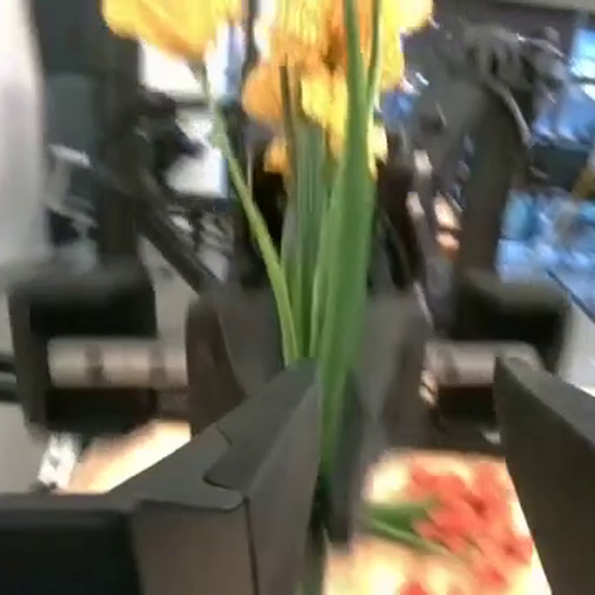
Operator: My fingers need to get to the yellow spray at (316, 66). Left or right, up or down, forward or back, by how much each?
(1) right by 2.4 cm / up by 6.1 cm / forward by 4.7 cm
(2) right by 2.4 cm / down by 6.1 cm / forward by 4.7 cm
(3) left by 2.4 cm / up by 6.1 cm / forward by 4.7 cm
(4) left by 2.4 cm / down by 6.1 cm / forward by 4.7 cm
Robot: (3) left by 2.4 cm / up by 6.1 cm / forward by 4.7 cm
